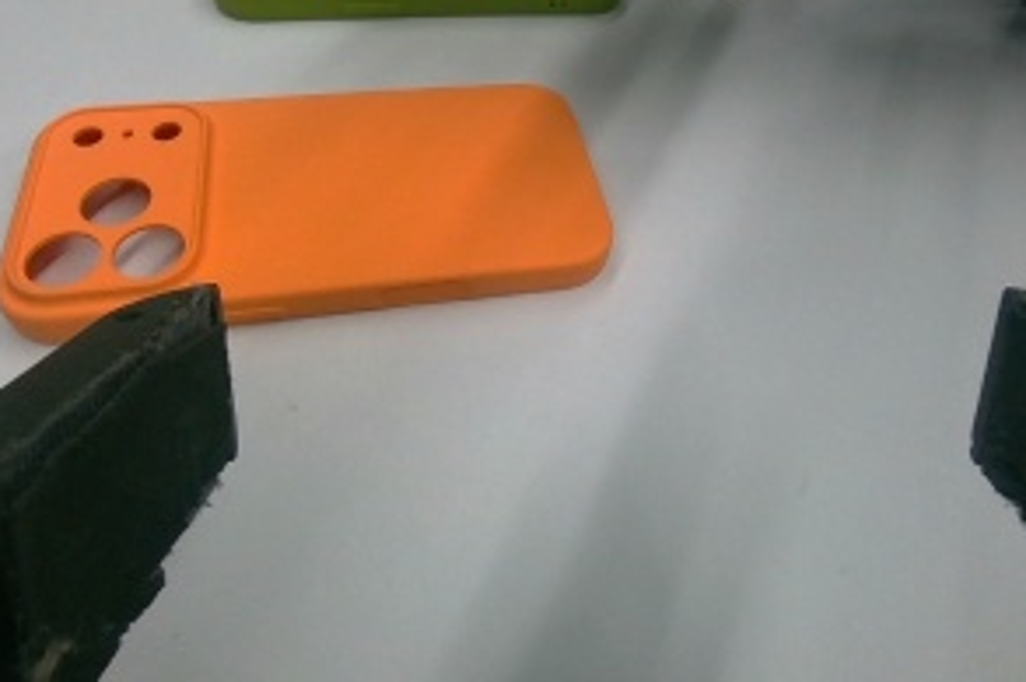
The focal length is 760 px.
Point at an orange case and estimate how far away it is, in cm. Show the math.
Location: (348, 201)
Edges: (12, 231), (594, 173)
Size in pixels = sqrt((594 - 12)**2 + (231 - 173)**2) = 585 px
Physical size ~ 14.8 cm
Depth = focal length * physical size / size in pixels = 760 * 14.8 / 585 = 19.2 cm
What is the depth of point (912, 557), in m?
0.164
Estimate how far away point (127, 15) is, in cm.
25.8
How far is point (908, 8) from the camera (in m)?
0.310
